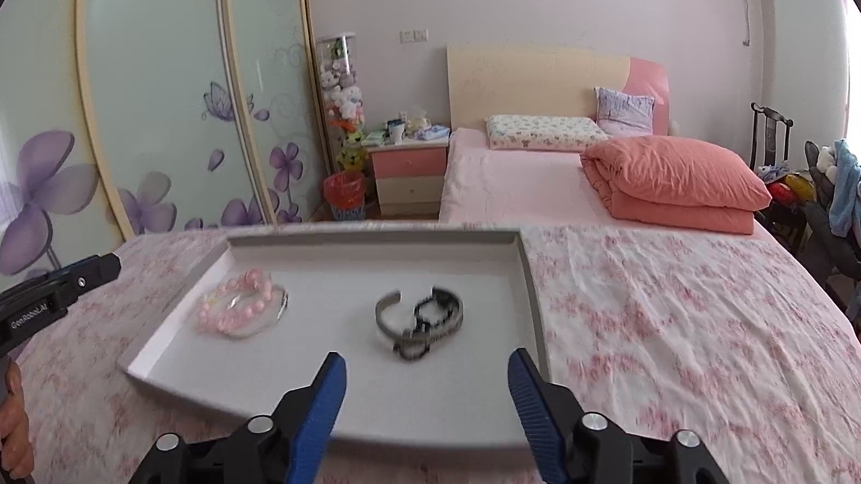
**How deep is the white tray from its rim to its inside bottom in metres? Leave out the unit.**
0.03

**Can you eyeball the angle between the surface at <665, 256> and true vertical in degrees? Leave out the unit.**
90

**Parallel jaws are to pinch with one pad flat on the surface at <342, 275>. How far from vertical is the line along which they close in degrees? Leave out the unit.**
3

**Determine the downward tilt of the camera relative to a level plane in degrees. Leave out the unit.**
30

